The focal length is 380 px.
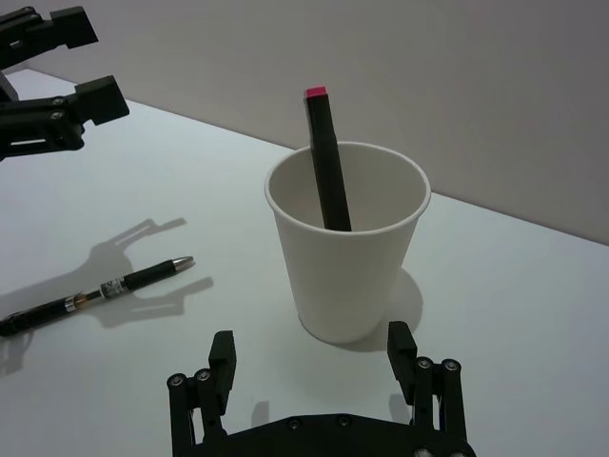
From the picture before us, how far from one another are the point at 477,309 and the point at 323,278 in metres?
0.15

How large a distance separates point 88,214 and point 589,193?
1.553ft

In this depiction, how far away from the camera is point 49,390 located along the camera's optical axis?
0.24 m

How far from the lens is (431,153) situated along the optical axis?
0.38 m

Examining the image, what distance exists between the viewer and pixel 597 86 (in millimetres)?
271

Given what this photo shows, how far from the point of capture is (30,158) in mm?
470

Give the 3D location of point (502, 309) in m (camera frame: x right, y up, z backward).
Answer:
(0.154, -0.062, -0.286)

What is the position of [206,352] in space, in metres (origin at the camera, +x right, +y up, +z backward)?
(-0.068, -0.088, -0.265)

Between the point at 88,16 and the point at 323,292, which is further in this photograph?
the point at 88,16

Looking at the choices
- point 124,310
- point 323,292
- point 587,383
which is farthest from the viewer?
point 124,310

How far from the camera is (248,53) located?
16.73 inches

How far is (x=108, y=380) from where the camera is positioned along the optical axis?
250 mm

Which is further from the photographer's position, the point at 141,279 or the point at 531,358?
the point at 141,279

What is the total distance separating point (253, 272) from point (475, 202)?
0.777ft

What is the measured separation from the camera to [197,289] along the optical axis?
309 millimetres

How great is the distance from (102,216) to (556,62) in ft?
1.39

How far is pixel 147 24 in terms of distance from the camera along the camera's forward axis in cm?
47.4

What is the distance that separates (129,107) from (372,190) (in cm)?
47.7

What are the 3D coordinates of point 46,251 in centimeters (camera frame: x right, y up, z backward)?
(-23.7, -2.1, -34.4)

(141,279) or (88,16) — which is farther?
(88,16)

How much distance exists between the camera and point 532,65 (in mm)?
285

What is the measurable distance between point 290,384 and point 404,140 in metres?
0.26

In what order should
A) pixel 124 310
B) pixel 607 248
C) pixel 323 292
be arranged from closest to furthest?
pixel 323 292
pixel 124 310
pixel 607 248
